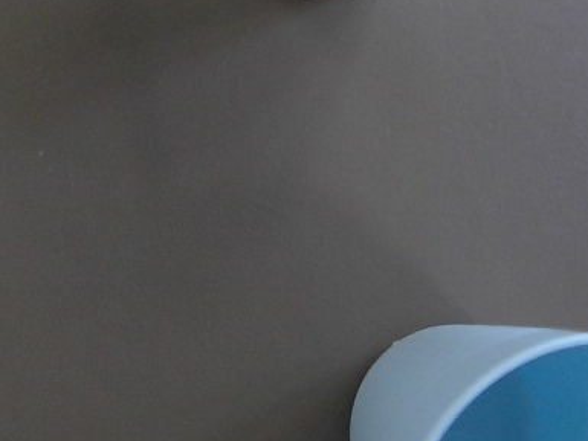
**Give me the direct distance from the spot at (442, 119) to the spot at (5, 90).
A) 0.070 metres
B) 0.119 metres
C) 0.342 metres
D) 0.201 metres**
B)

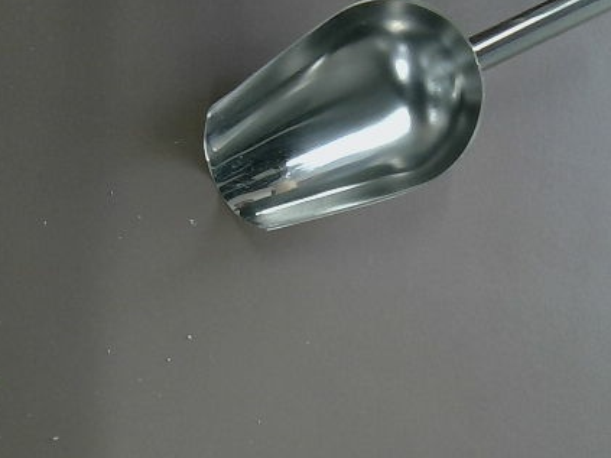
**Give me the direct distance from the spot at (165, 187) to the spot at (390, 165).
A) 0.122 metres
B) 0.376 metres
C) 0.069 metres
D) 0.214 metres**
A)

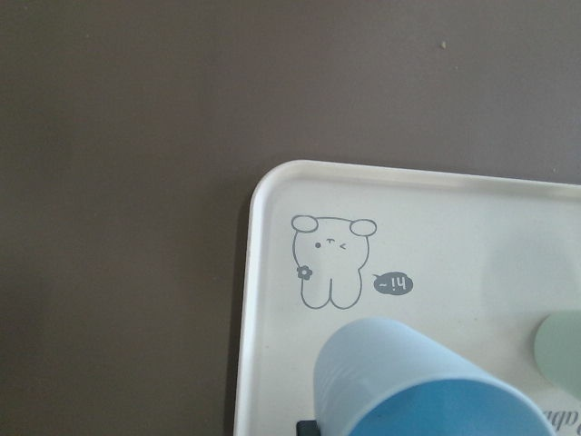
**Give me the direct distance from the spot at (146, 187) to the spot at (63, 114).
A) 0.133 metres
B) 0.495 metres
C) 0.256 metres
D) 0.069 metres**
D)

